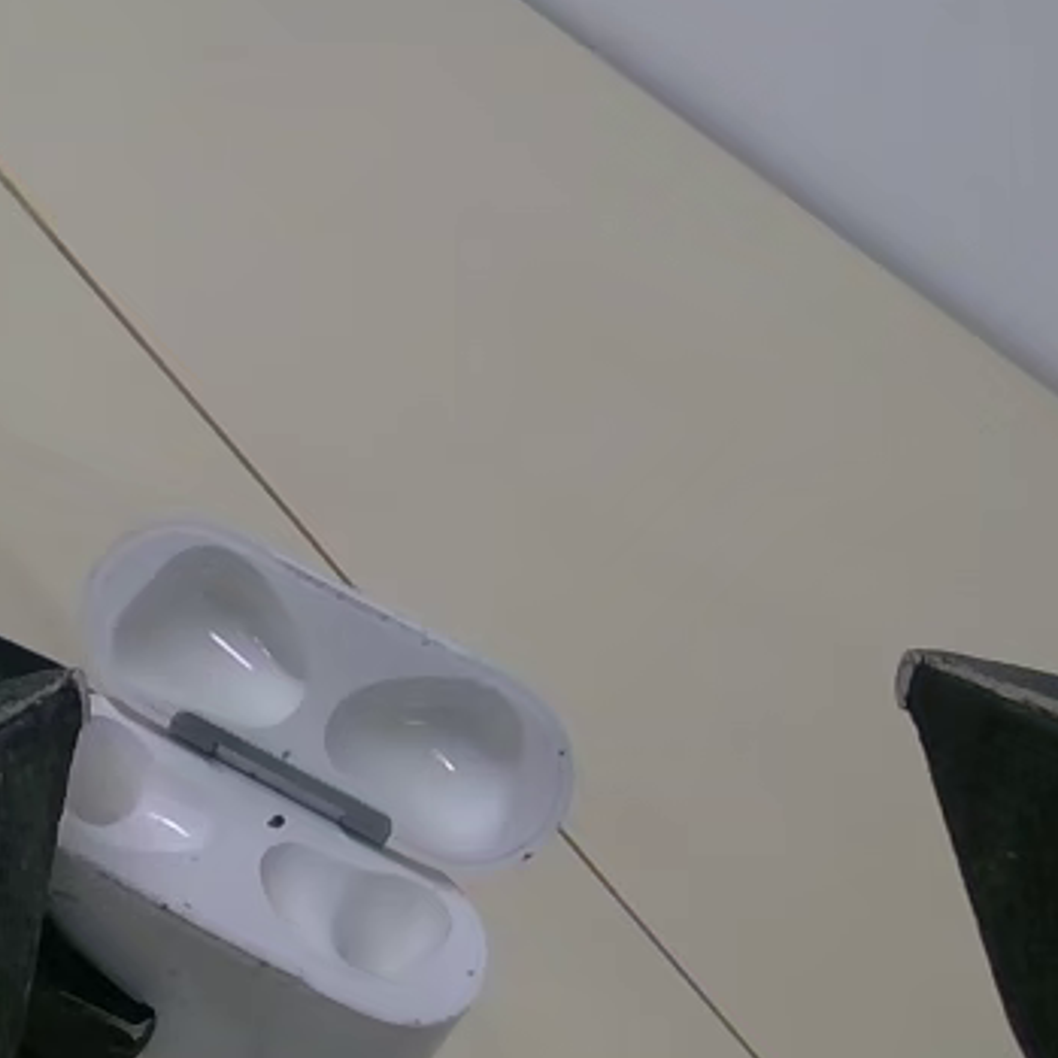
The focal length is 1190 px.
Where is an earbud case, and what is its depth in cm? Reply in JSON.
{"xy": [298, 762], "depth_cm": 12.2}
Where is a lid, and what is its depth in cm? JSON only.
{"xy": [231, 647], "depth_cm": 12.9}
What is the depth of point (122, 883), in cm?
10.1
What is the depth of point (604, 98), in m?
0.64
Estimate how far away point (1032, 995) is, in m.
0.08
